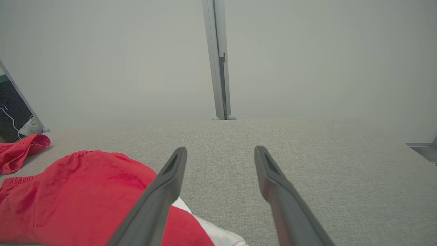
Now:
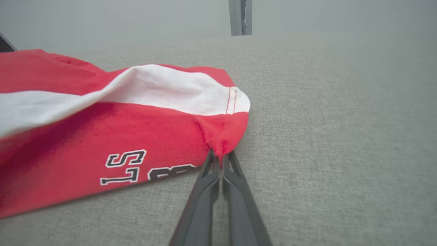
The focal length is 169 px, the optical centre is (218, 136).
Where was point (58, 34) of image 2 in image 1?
[79, 108]
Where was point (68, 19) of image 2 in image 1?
[91, 99]
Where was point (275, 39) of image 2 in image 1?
[241, 126]
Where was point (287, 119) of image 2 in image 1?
[243, 172]
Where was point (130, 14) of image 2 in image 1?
[143, 98]
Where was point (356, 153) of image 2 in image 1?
hidden
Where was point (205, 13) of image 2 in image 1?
[198, 100]
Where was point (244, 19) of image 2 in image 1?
[225, 104]
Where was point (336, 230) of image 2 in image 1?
[260, 219]
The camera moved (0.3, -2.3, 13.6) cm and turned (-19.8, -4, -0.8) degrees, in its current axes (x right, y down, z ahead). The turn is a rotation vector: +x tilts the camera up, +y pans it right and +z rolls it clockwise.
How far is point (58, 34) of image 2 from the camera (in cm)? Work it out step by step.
Match in image 1: (79, 108)
Lens distortion: too large to triangulate
Depth ≈ 63.0 cm
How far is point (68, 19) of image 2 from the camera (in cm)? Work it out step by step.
Match in image 1: (91, 99)
Lens distortion: too large to triangulate
Depth ≈ 58.0 cm
